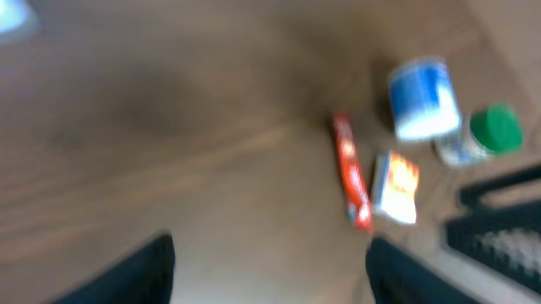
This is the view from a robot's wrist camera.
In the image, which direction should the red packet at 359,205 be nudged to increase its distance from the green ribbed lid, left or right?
left
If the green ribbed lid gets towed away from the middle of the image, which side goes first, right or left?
right
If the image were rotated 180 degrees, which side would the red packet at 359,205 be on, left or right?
left
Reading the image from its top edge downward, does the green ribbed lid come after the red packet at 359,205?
no
